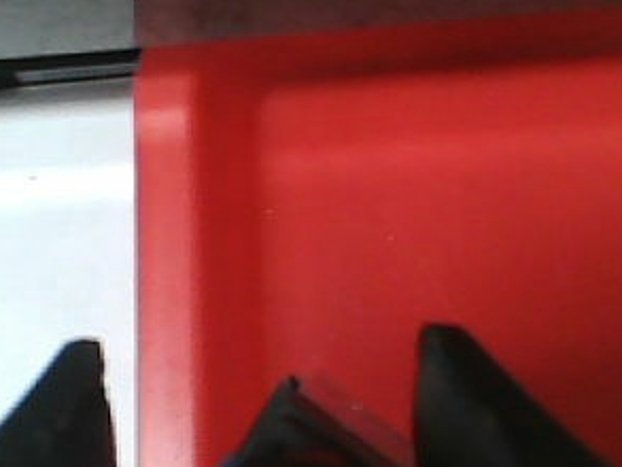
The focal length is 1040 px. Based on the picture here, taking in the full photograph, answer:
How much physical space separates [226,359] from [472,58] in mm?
89

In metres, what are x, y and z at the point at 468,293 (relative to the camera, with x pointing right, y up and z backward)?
(0.035, -0.013, -0.239)

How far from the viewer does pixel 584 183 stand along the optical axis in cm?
24.3

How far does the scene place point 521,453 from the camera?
8.8cm

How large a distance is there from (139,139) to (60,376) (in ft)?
0.406

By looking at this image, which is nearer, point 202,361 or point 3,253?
point 202,361

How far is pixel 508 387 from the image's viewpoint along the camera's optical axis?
0.100m

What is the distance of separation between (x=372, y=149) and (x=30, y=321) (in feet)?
0.293

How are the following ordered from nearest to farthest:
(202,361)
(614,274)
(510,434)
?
(510,434) → (202,361) → (614,274)

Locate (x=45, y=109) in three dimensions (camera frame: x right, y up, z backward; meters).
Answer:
(-0.066, 0.031, -0.254)

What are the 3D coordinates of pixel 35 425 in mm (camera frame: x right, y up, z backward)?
(-24, -17, -93)

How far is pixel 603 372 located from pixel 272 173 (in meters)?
0.085

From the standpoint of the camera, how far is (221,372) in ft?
0.705

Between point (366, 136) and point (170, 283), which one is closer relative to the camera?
point (170, 283)

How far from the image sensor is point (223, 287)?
0.724 feet

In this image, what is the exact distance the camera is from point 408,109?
9.74 inches

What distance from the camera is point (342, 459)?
0.113 m

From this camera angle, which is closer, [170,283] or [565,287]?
[170,283]

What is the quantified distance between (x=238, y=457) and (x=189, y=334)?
3.61 inches

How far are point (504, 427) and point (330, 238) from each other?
151 mm

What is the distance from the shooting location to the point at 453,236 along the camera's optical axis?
24.2cm

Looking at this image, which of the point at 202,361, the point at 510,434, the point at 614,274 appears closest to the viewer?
the point at 510,434

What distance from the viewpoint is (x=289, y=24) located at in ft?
0.633
